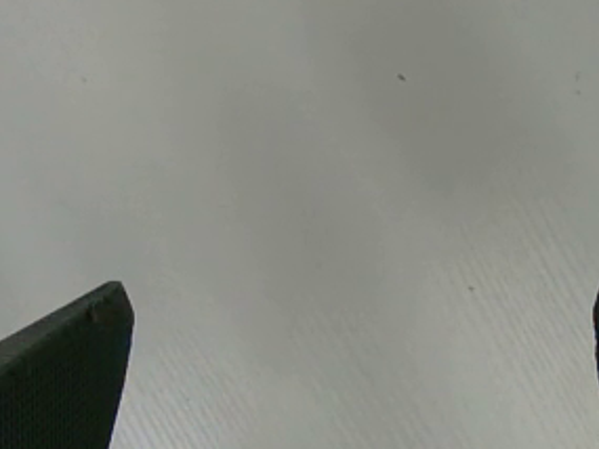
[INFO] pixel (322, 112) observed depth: 36.4 cm.
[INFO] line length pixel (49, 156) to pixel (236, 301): 10.1 cm.
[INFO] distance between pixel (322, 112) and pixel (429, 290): 9.1 cm.
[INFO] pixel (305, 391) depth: 35.0 cm.
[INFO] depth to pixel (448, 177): 36.2 cm.
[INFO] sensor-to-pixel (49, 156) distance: 36.0 cm.
